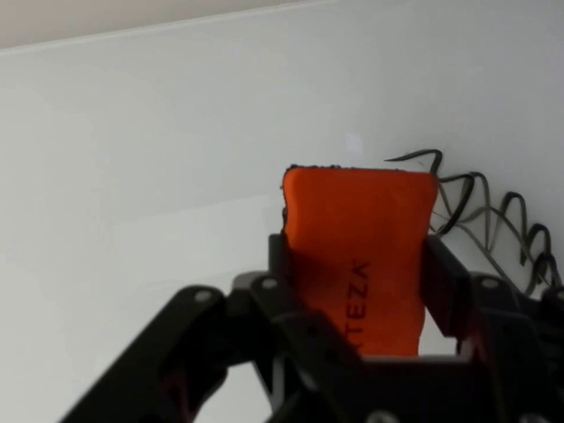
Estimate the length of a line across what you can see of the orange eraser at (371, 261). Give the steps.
True size ≈ 4.8 cm
Edges: (288, 255), (421, 266)
Size in pixels = √((421 − 288)² + (266 − 255)²) = 133 px
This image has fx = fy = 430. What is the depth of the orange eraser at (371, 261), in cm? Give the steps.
Distance from the camera = focal length × true size ÷ size in pixels = 430 × 4.8 ÷ 133 = 15.5 cm
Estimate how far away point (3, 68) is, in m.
0.33
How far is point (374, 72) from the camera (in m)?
0.32
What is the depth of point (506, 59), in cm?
31.5
